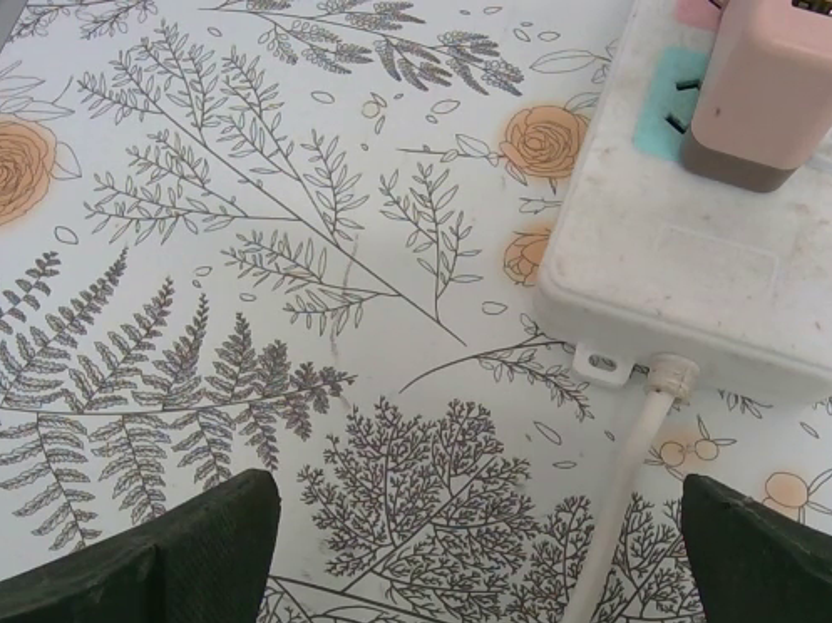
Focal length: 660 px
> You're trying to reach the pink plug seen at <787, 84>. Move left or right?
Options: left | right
right
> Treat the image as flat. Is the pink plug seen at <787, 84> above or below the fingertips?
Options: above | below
above
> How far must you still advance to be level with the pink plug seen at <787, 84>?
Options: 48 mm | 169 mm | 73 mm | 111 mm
48 mm
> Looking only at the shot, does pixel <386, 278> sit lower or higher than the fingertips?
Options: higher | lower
higher
